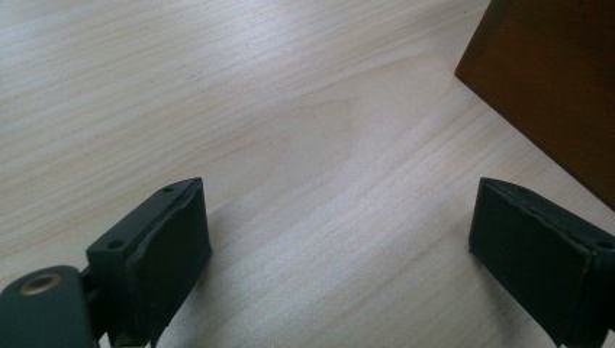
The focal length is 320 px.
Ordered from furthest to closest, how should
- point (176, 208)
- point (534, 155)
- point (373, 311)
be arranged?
point (534, 155) > point (373, 311) > point (176, 208)

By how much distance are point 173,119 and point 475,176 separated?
0.118 m

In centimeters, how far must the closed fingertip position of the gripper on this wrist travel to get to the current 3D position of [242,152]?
3.8

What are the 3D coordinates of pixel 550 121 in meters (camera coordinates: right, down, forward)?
(0.085, -0.019, 0.110)

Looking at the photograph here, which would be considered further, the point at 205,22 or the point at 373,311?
the point at 205,22

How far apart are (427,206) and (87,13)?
186 millimetres

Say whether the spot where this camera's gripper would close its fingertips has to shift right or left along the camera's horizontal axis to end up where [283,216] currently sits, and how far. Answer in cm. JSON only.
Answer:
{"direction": "left", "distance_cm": 1.8}

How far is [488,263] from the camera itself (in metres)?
0.084

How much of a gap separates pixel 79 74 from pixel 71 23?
0.038 metres

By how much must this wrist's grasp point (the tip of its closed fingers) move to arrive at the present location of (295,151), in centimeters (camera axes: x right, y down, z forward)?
(-1.4, -1.6, 0.6)

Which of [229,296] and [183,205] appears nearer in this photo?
[183,205]

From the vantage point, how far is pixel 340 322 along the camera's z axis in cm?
9.2

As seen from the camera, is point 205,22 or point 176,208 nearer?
point 176,208

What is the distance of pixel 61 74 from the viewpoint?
13.9 centimetres

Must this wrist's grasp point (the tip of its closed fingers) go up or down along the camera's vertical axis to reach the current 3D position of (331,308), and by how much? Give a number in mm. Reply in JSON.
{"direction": "down", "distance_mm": 33}

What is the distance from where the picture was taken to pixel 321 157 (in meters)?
0.118

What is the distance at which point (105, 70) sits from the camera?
0.141 meters

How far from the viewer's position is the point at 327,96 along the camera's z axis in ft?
0.434

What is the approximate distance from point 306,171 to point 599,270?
0.082 metres

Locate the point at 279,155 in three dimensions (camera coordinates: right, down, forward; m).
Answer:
(-0.011, -0.007, 0.119)

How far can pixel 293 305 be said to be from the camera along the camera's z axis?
9.4 centimetres

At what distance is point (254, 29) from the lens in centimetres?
15.2

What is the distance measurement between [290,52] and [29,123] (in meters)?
0.112

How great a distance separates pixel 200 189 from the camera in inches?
3.28

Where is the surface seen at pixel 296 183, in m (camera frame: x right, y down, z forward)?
(-0.004, 0.003, 0.113)

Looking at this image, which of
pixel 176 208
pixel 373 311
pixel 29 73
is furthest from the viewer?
pixel 29 73

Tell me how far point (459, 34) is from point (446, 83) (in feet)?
0.113
